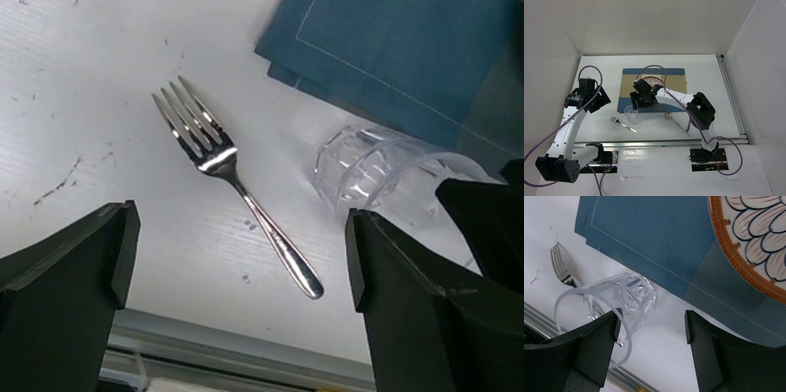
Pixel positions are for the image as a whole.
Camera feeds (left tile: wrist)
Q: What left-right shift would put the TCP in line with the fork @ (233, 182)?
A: 11mm left
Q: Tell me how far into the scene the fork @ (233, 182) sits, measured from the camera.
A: approx. 324mm
